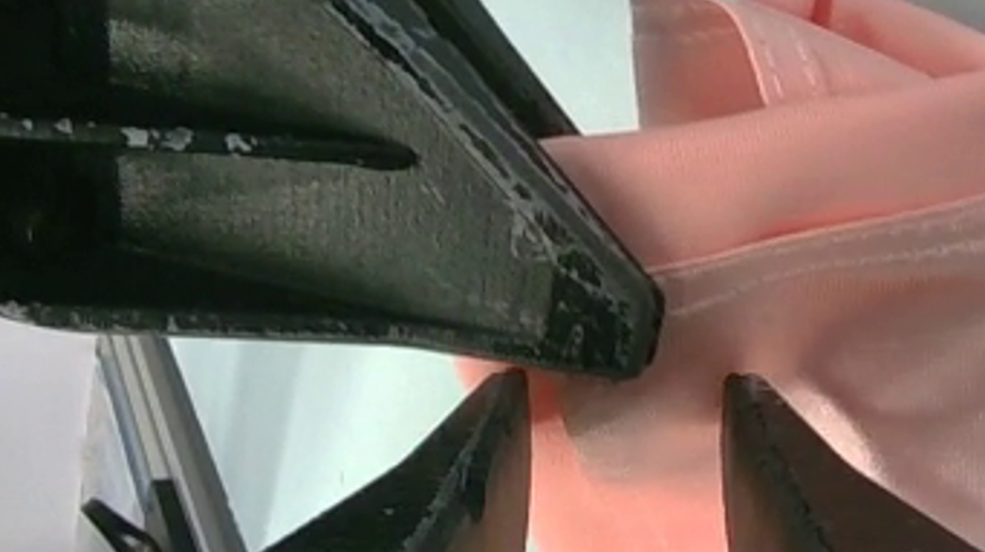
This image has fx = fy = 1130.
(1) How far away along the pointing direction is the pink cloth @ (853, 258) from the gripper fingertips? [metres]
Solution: ~0.007 metres
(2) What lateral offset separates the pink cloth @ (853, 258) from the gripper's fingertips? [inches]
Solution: 1.1 inches to the right
